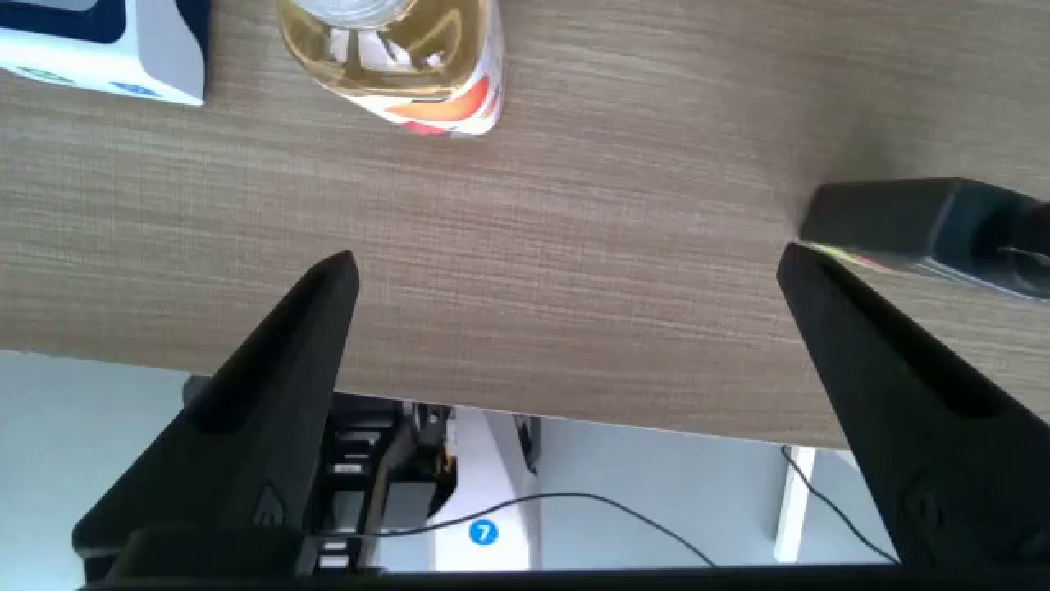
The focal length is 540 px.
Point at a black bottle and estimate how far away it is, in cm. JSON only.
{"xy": [957, 229], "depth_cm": 20.1}
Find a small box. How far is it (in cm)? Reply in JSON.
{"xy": [110, 46], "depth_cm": 23.5}
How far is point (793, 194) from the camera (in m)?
0.29
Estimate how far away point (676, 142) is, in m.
0.28
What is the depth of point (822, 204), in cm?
27.8
